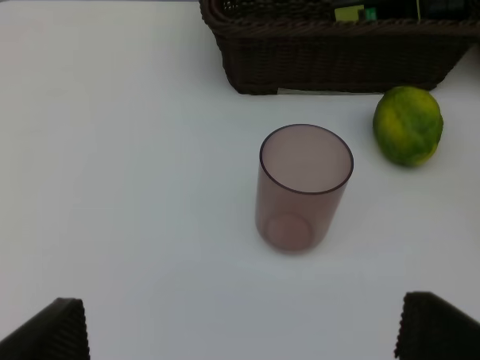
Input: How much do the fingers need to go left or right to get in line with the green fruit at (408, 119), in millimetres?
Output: Right: 157 millimetres
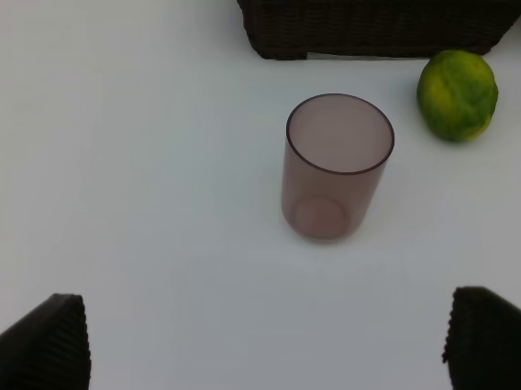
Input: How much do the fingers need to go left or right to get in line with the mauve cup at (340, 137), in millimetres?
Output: Right: 57 millimetres
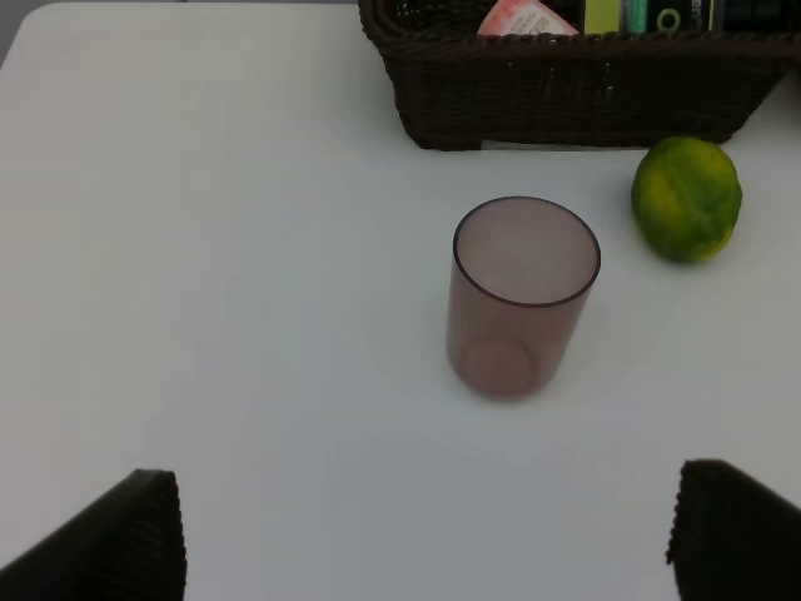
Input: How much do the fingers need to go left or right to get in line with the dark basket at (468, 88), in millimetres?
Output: Right: 38 millimetres
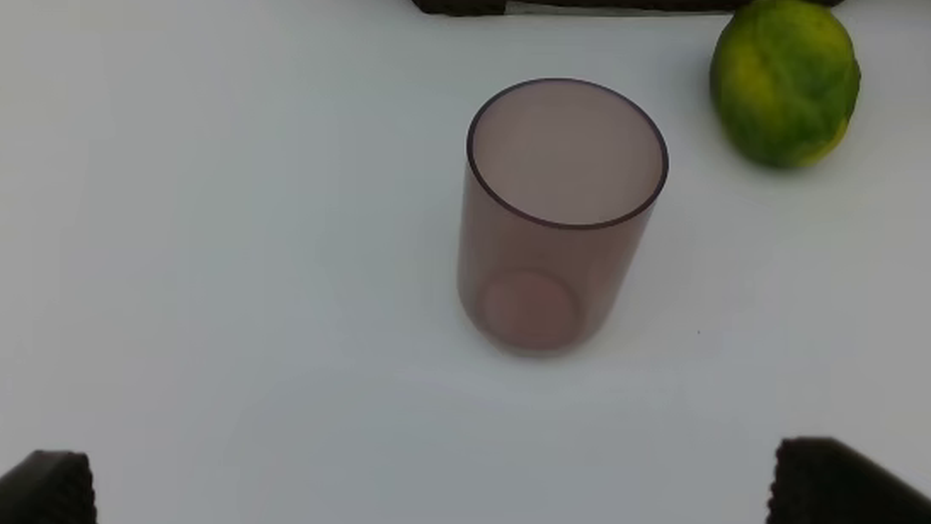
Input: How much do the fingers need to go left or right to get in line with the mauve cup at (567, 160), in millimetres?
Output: Right: 57 millimetres
